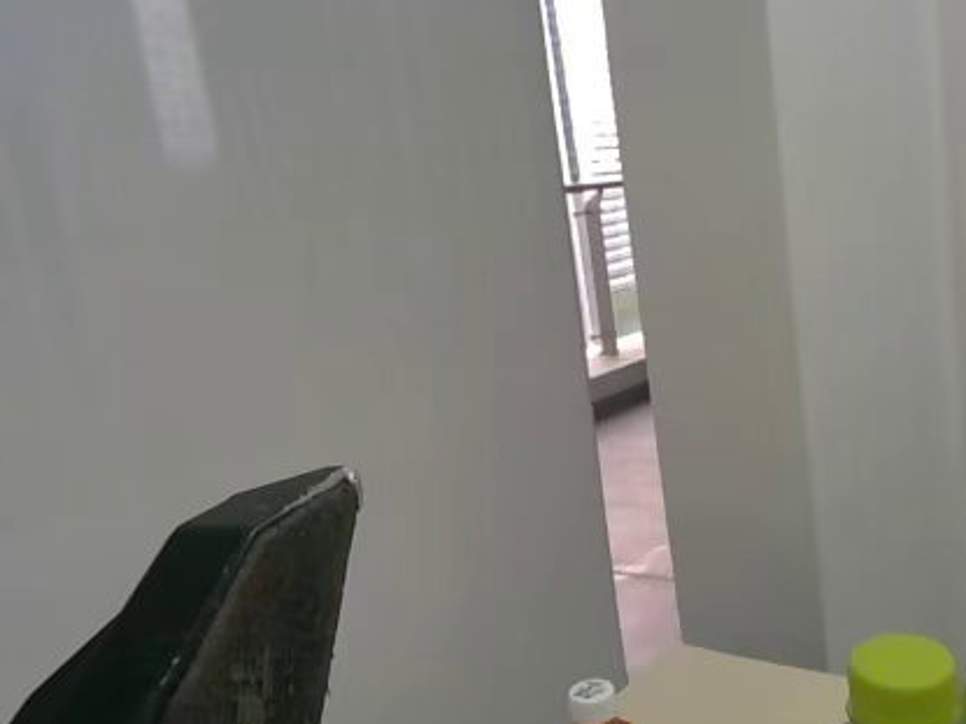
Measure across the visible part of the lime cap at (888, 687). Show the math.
True span ≈ 3.2 cm
Edges: (850, 687), (957, 687)
Apparent span = 957 − 850 = 107 px
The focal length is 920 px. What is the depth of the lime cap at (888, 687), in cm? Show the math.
Depth = focal length × true span / apparent span = 920 × 3.2 / 107 = 27.5 cm
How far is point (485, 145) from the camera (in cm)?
83.8
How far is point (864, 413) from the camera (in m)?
0.917
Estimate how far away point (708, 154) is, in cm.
87.1
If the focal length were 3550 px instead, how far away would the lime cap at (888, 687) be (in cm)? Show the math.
Depth = focal length × true span / apparent span = 3550 × 3.2 / 107 = 106.2 cm
